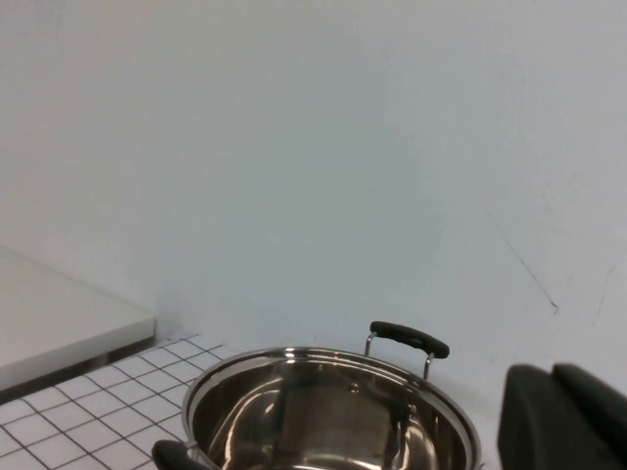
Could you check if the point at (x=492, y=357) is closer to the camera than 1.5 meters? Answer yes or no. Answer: Yes.
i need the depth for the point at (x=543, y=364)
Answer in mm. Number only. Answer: 602
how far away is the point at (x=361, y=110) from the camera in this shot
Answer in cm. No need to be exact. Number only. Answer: 66
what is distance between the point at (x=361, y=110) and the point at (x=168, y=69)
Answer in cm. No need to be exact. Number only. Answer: 30
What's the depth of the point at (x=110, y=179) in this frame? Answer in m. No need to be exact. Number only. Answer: 0.92
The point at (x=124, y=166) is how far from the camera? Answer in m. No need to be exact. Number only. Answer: 0.90
